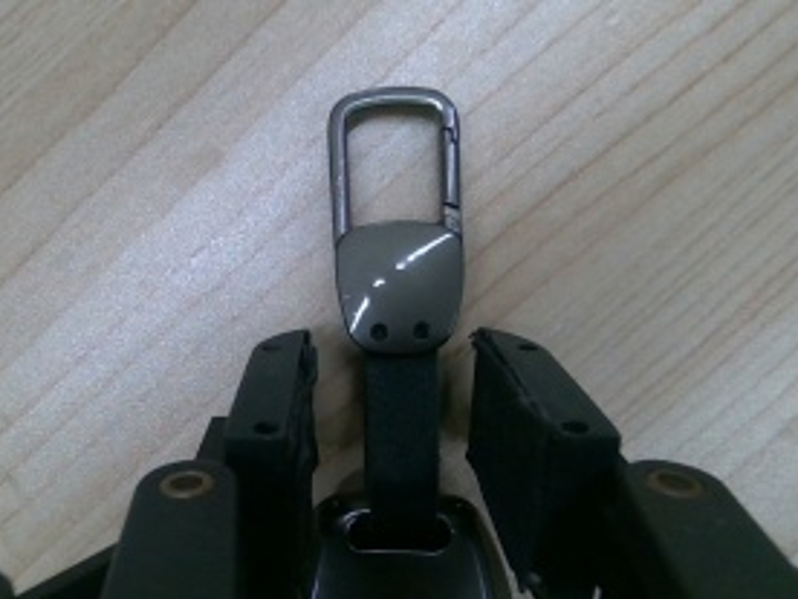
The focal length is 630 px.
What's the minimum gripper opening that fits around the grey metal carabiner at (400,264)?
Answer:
approx. 2.1 centimetres
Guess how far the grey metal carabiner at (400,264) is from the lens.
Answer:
approx. 8.6 centimetres
